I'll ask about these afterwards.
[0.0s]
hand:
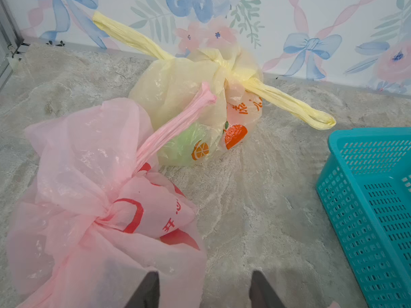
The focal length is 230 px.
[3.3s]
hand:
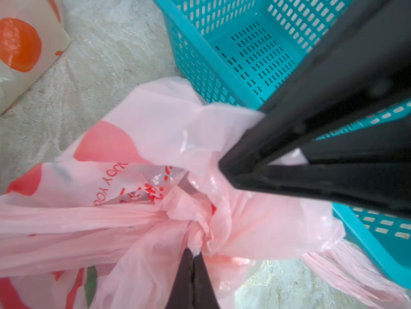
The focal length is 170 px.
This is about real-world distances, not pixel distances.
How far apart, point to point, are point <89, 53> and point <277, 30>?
Approximately 30.7 centimeters.
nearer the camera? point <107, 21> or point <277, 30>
Point <107, 21>.
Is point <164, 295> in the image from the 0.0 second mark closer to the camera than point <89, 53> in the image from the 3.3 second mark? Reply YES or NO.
YES.
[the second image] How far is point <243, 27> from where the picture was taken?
Approximately 30.2 centimeters.
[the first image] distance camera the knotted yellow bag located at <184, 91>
Approximately 30.3 centimeters.
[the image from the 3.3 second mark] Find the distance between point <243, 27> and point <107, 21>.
Approximately 21.8 centimeters.
